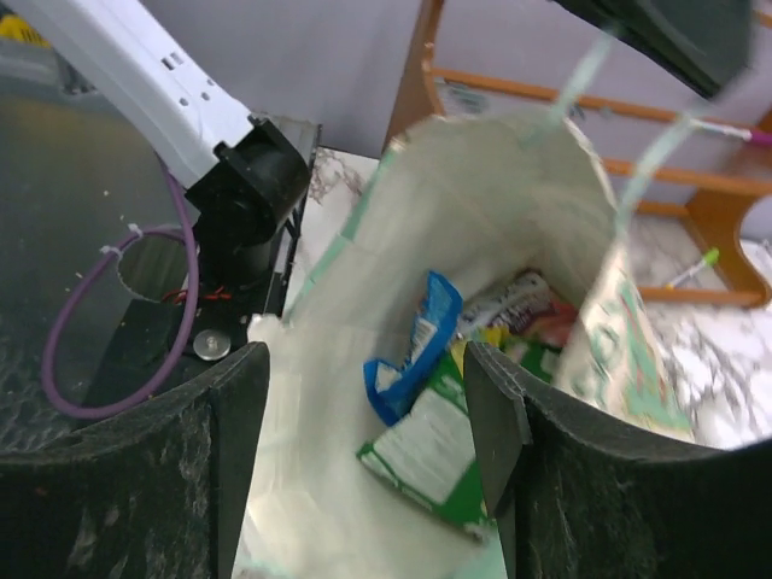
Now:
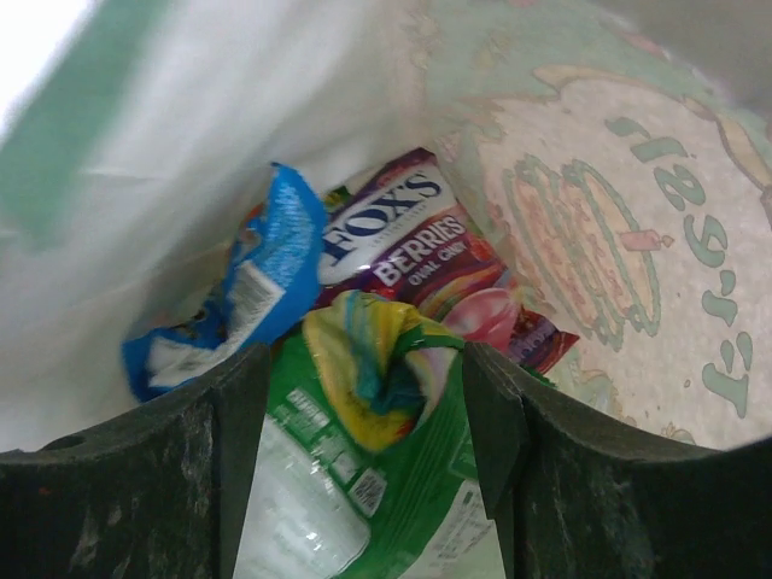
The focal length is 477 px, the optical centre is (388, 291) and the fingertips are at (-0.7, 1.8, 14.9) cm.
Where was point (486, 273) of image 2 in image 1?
[563, 318]
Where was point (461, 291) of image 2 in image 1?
[544, 326]
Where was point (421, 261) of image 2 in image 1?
[519, 315]
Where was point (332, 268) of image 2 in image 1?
[466, 325]
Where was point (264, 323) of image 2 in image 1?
[428, 348]
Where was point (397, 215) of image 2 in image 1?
[507, 297]
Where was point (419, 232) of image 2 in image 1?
[519, 302]
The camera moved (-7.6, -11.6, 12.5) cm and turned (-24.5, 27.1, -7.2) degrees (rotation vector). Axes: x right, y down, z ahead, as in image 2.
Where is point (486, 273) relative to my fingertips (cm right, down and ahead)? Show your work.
Match in image 1: (563, 318)
Lens distortion: small
Without the rotation = (563, 318) rotated by (24.5, -27.1, 7.2) degrees = (339, 114)
Parallax in y = 114 − 273 = -159 px
Pixels from centre = 114 − 291 = -177 px
Depth = (focal length × move down − pixels from centre × move ahead) / parallax = (477 × (-11.6) − (-177) × 12.5) / (-159) = (-5533.2 − (-2212.5)) / (-159) = -3320.7 / (-159) = 20.9 cm
Right of the camera = (x − centre x) × depth / focal length = (486 − 388) × 20.9 / 477 = 4.3 cm
Down from the camera = (y − centre y) × depth / focal length = (273 − 291) × 20.9 / 477 = -0.8 cm
From the fingertips = (right, down, depth) − fingertips = (4.3, -0.8, 20.9) − (-0.7, 1.8, 14.9) = (5.0, -2.6, 6.0) cm
Between the fingers? no
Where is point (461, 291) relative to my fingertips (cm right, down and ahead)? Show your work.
Match in image 1: (544, 326)
Lens distortion: small
Without the rotation = (544, 326) rotated by (24.5, -27.1, 7.2) degrees = (320, 119)
Parallax in y = 119 − 291 = -172 px
Pixels from centre = 119 − 291 = -172 px
Depth = (focal length × move down − pixels from centre × move ahead) / parallax = (477 × (-11.6) − (-172) × 12.5) / (-172) = (-5533.2 − (-2150)) / (-172) = -3383.2 / (-172) = 19.7 cm
Right of the camera = (x − centre x) × depth / focal length = (461 − 388) × 19.7 / 477 = 3.0 cm
Down from the camera = (y − centre y) × depth / focal length = (291 − 291) × 19.7 / 477 = 0.0 cm
From the fingertips = (right, down, depth) − fingertips = (3.0, 0.0, 19.7) − (-0.7, 1.8, 14.9) = (3.7, -1.8, 4.8) cm
Between the fingers? no
